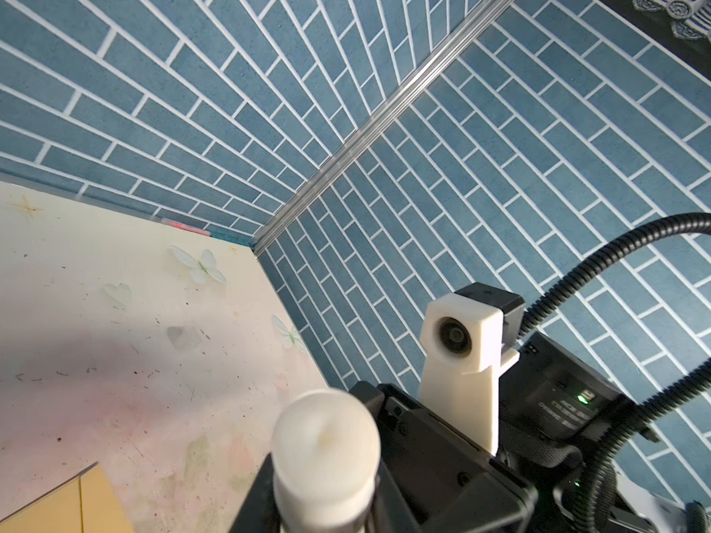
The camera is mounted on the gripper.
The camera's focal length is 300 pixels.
Give the depth of the white glue stick seen at (328, 443) relative to the camera. (in inches)
About 2.4 inches.
Give the depth of the spot at pixel (621, 200) relative to the camera. (in inches)
About 23.6 inches.
Give the depth of the spot at pixel (327, 374) relative to the camera. (in inches)
About 28.9 inches.
Give the depth of the spot at pixel (464, 105) relative to the camera. (in inches)
About 27.4 inches.
Give the depth of the spot at pixel (254, 497) relative to the camera. (in inches)
About 2.6 inches.
Give the depth of the spot at pixel (256, 30) relative to the camera. (in inches)
About 16.7 inches.
Estimate the camera's range to the spot at pixel (538, 260). (in inches)
About 24.6 inches.
Distance between the spot at pixel (254, 497) and the spot at pixel (538, 260) please
(in inches)
About 26.4 inches.
